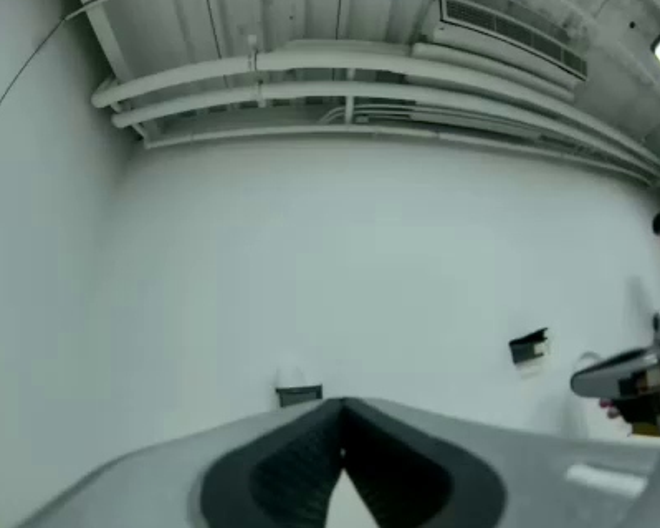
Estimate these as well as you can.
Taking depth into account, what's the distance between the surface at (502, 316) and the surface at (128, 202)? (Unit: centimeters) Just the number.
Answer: 257
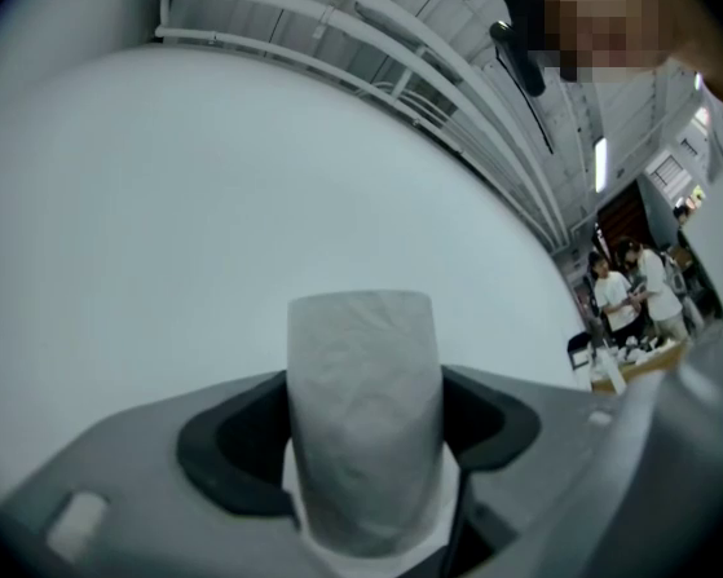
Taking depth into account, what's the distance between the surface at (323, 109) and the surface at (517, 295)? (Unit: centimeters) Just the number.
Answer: 91
